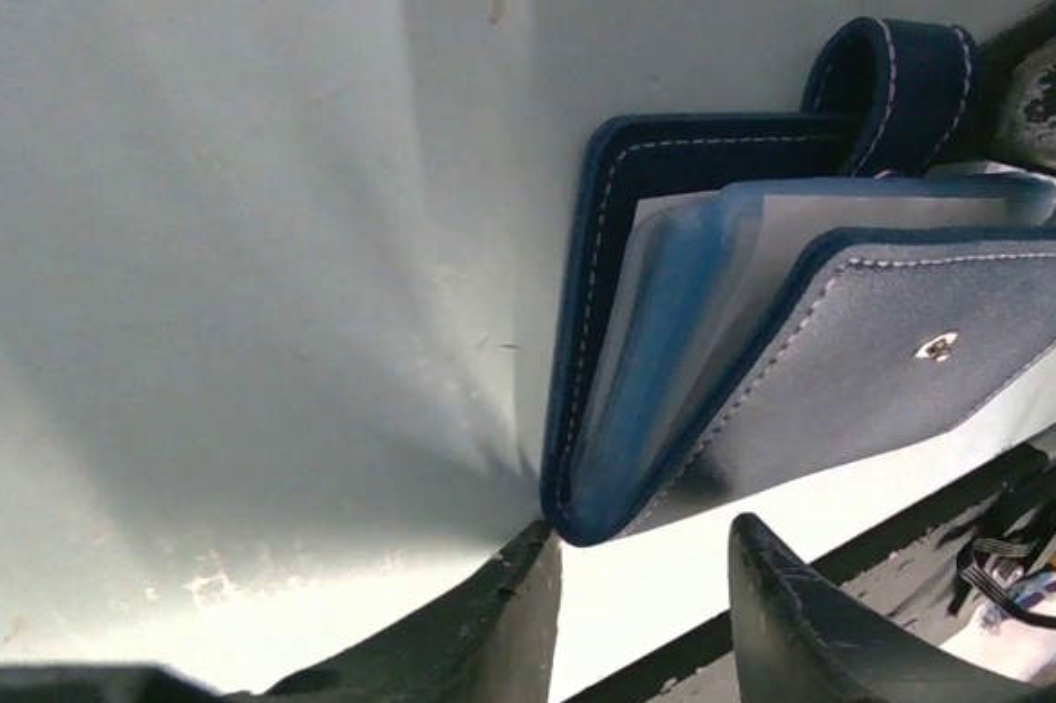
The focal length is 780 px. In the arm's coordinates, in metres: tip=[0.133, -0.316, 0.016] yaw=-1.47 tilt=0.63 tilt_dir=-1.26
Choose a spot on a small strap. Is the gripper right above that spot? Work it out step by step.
Small strap: pixel (892, 73)
Going straight down, the gripper lands at: (637, 534)
Gap right in the image: about 0.044 m
Gap up in the image: about 0.077 m
Image right, in the arm's axes = (cos(yaw), sin(yaw)) = (cos(-1.47), sin(-1.47)) = (0.101, -0.995)
Image up, in the arm's axes = (-sin(yaw), cos(yaw)) = (0.995, 0.101)
Move = gap right * image right + gap up * image up = 0.044 * (0.101, -0.995) + 0.077 * (0.995, 0.101) = (0.081, -0.036) m
New position = tip + move = (0.133, -0.316) + (0.081, -0.036) = (0.214, -0.352) m
Length of the move = sqrt(0.081^2 + (-0.036)^2) = 0.089 m
Lined up (within 0.02 m)? 0.089 >= 0.02, so no
